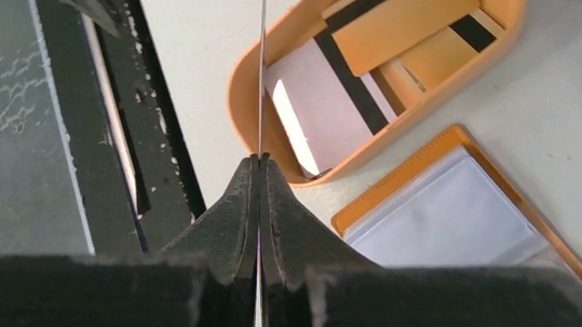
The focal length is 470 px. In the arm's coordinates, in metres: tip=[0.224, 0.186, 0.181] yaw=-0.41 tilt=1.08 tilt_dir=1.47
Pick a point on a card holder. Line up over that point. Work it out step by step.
Card holder: pixel (449, 168)
Going straight down, the gripper lands at: (394, 166)
Error right in the image ≈ 0.034 m
Error up in the image ≈ -0.001 m
Image right, in the arm's axes = (cos(yaw), sin(yaw)) = (cos(-0.41), sin(-0.41)) = (0.917, -0.399)
Image up, in the arm's axes = (-sin(yaw), cos(yaw)) = (0.399, 0.917)
Move = error right × image right + error up × image up = 0.034 × (0.917, -0.399) + (-0.001) × (0.399, 0.917) = (0.031, -0.014) m
Goal = tip + move = (0.224, 0.186) + (0.031, -0.014) = (0.255, 0.172) m
Distance to move = √(0.031² + (-0.014)²) = 0.034 m
Already lined up (within 0.02 m)? 0.034 ≥ 0.02, so no
